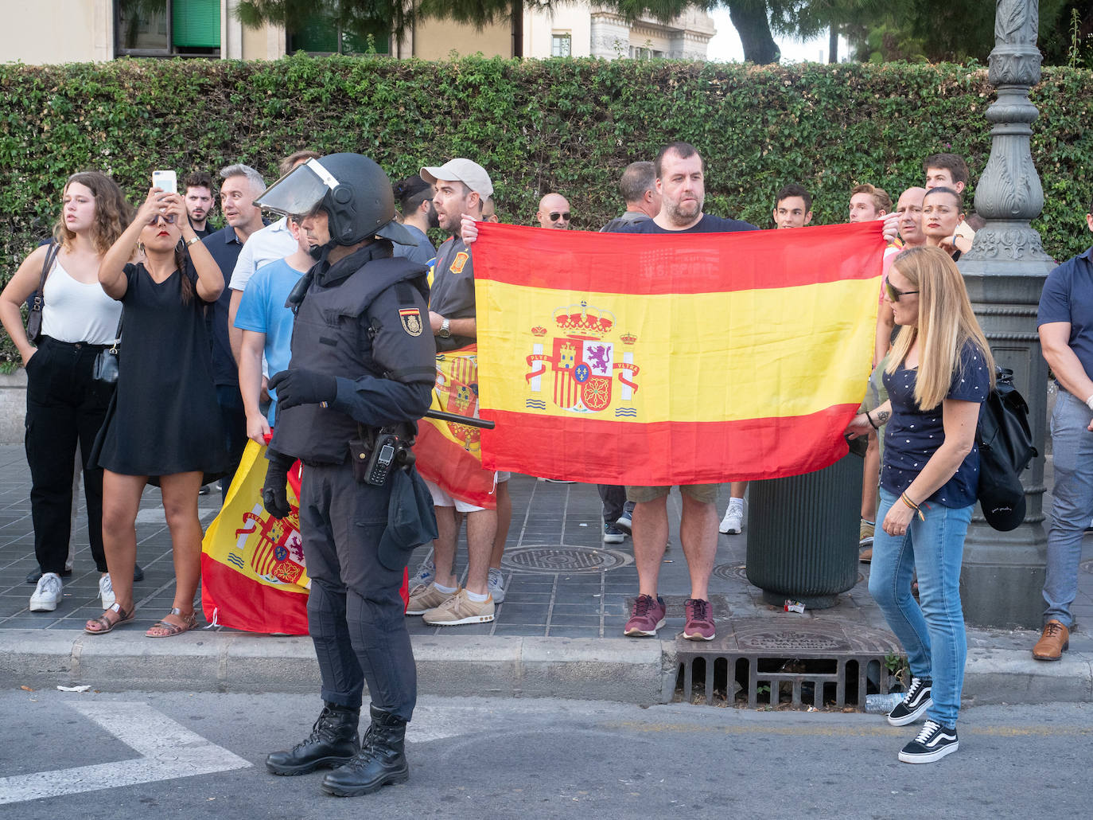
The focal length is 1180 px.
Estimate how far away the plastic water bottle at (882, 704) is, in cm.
490.2
